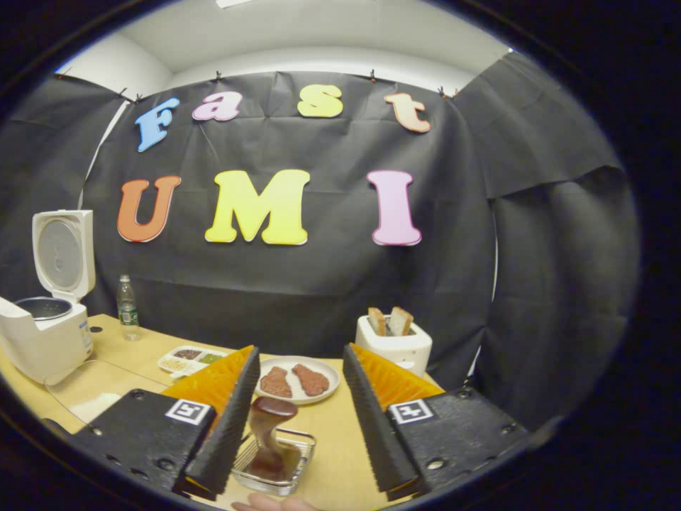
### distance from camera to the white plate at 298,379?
17.1 inches

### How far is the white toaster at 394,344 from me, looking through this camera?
13.8 inches

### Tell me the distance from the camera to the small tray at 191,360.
16.4 inches

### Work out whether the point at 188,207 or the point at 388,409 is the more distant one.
the point at 188,207

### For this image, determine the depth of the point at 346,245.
28.2 inches

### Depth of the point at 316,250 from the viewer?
27.9 inches

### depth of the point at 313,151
29.7 inches

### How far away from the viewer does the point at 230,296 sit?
25.9 inches

